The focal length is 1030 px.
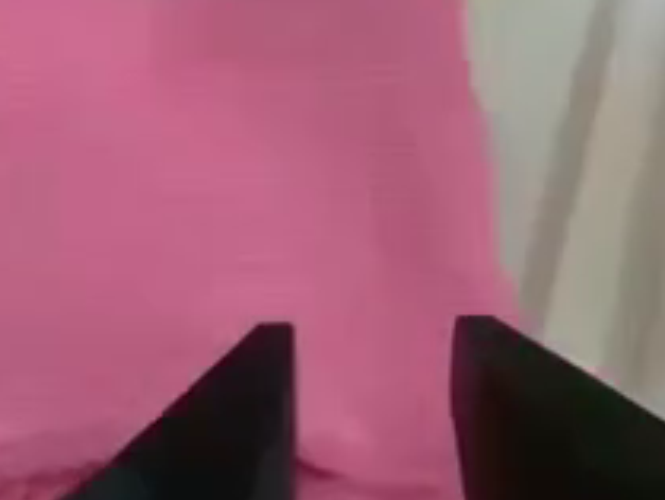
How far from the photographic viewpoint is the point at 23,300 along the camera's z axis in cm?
17.2

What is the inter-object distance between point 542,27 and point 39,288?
0.438 feet

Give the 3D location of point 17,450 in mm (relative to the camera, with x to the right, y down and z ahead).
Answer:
(-50, 31, 162)

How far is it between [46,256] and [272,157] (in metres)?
0.05

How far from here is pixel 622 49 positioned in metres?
0.25

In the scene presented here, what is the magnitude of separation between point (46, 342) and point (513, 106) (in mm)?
118

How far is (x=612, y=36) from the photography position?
0.827 feet

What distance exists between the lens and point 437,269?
213mm

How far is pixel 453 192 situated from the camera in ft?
0.72

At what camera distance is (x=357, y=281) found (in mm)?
203

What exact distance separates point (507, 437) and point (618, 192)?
167mm

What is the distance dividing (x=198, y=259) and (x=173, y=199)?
0.01 meters

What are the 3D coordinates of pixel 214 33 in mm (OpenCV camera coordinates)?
(-23, -42, 198)

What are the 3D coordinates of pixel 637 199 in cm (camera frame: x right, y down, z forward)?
(7.1, -1.2, 24.5)

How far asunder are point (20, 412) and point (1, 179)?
0.132ft

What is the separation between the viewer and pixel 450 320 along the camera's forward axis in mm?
211

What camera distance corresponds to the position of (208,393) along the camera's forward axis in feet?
0.28

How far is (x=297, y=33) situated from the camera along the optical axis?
207 mm
